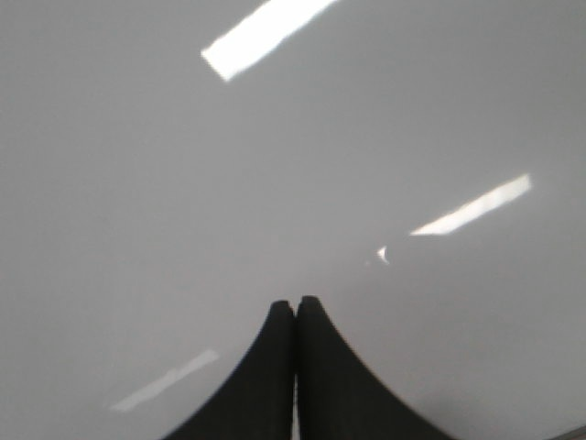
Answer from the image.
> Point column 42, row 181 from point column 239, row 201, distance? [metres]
0.120 m
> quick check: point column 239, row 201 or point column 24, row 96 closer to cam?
Point column 239, row 201
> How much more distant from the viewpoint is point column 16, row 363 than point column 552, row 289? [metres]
0.071 m
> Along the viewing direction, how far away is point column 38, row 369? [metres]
0.244 m
